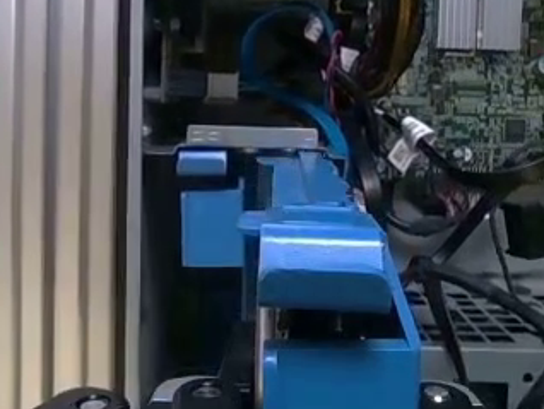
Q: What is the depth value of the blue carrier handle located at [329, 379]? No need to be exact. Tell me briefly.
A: Roughly 4 in.
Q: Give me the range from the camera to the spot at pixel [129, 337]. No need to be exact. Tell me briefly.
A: 9 in or so.
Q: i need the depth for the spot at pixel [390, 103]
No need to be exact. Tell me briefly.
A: Approximately 14 in.
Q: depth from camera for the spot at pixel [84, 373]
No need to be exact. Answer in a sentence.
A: I'd estimate 16 in.
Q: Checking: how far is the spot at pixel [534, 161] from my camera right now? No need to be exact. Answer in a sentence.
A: I'd say 14 in.
